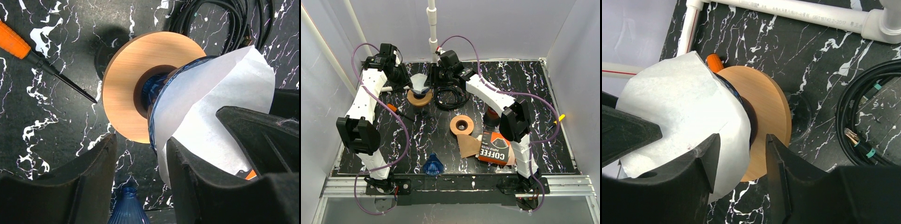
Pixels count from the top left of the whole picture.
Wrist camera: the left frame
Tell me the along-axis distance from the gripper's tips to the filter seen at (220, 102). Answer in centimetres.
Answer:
2.4 cm
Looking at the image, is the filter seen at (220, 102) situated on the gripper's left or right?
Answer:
Right
